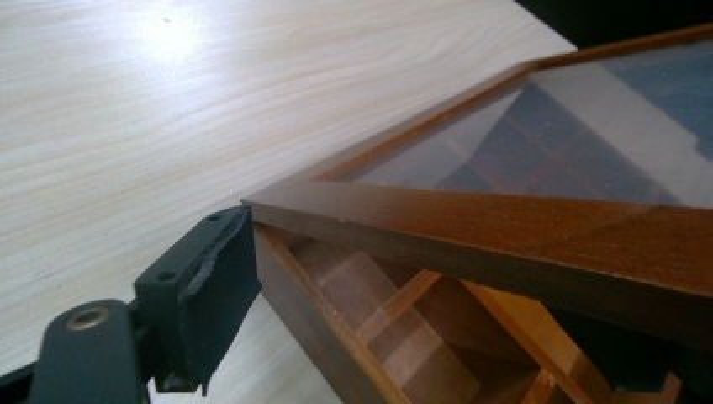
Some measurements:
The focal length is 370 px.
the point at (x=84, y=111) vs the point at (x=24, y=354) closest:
the point at (x=24, y=354)
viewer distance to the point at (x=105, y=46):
256 millimetres
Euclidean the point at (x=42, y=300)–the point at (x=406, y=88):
291 millimetres
